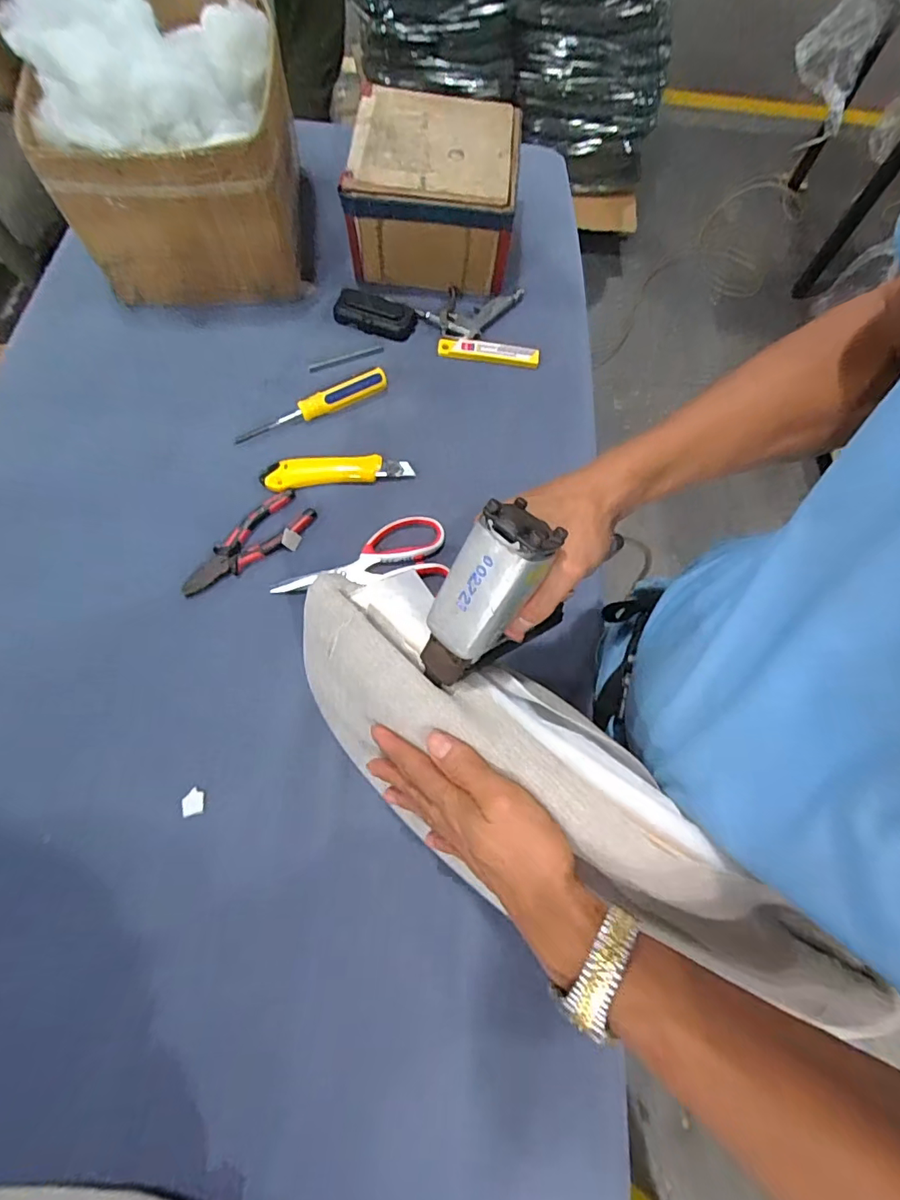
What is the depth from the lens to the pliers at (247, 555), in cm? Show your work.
Edge pixels: (187, 598), (307, 508)
Actual span across the line of sight ≈ 16.4 cm
Span in pixels = √((307 - 187)² + (598 - 508)²) = 150 px
Focal length ≈ 520 px
Depth = focal length · actual span / span in pixels = 520 · 16.4 / 150 = 56.9 cm
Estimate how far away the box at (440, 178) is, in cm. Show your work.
Edge pixels: (430, 93), (430, 294)
Actual span across the line of sight ≈ 27.8 cm
Span in pixels = 294 - 93 = 201 px
Depth = focal length · actual span / span in pixels = 520 · 27.8 / 201 = 71.9 cm
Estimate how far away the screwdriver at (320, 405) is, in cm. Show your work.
Edge pixels: (235, 442), (387, 376)
Actual span across the line of sight ≈ 20.2 cm
Span in pixels = √((387 - 235)² + (442 - 376)²) = 166 px
Depth = focal length · actual span / span in pixels = 520 · 20.2 / 166 = 63.3 cm
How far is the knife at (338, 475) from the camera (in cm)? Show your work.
Edge pixels: (260, 477), (410, 464)
Actual span across the line of sight ≈ 17.6 cm
Span in pixels = √((410 - 260)² + (477 - 464)²) = 151 px
Depth = focal length · actual span / span in pixels = 520 · 17.6 / 151 = 60.6 cm
